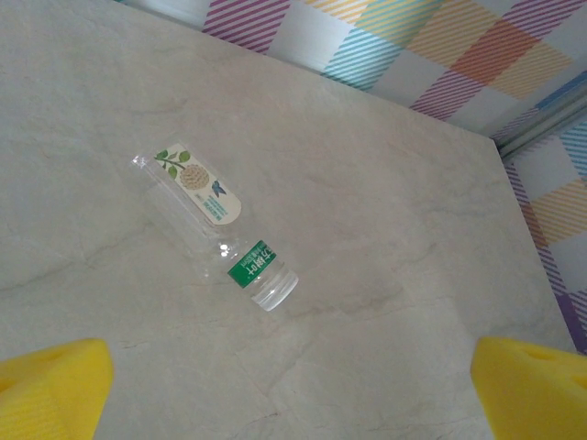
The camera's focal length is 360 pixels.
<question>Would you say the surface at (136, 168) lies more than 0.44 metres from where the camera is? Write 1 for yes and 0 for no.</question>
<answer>0</answer>
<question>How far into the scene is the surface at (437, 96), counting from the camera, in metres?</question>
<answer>approximately 0.584 metres</answer>
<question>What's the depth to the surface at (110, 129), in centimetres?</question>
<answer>approximately 32.9 centimetres</answer>
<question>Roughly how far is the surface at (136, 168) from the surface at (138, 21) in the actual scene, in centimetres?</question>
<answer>approximately 19.6 centimetres</answer>
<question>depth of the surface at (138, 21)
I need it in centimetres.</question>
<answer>approximately 40.2 centimetres</answer>
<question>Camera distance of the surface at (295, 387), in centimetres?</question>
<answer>approximately 30.4 centimetres</answer>
